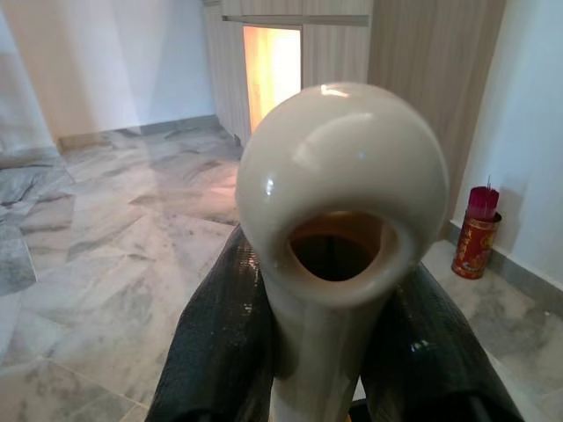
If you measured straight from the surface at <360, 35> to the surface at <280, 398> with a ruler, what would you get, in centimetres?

Looks like 97.6 centimetres.

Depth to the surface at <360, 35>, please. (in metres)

Approximately 0.906 metres.

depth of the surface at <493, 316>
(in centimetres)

It's about 102.7 centimetres away.

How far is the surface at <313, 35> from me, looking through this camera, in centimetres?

Estimated at 110.8 centimetres.

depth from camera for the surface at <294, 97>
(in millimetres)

That's 56 millimetres.

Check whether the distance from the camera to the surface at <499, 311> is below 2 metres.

Yes

